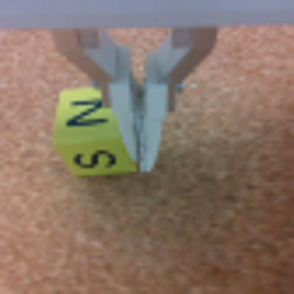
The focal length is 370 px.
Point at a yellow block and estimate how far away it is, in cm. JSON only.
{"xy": [85, 134], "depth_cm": 21.8}
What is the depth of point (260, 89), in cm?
21.5
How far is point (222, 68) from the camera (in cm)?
22.9
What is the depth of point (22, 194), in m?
0.202
